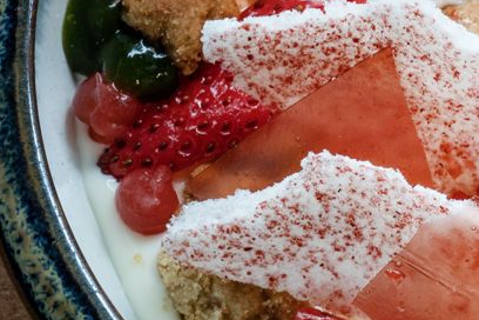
Prompt: How far does the camera sit from the golden cake crumb near <223, 313>?
Response: about 10.8 inches

Prompt: How far off is the golden cake crumb near <223, 313> from the sliced strawberry near <188, 126>?
Response: about 1.1 inches

Prompt: What distance separates the spot at pixel <191, 101> from the spot at pixel <373, 106>?
Response: about 1.1 inches

Prompt: Give me the depth of the sliced strawberry near <188, 126>.
Response: about 10.8 inches

Prompt: Let me know whether the spot at pixel <373, 106> is farther from the camera than 25 inches. Write 1 for yes and 0 for no.
Response: 0

Prompt: What is the distance between the camera and the spot at pixel <191, 101>?
Response: about 10.9 inches

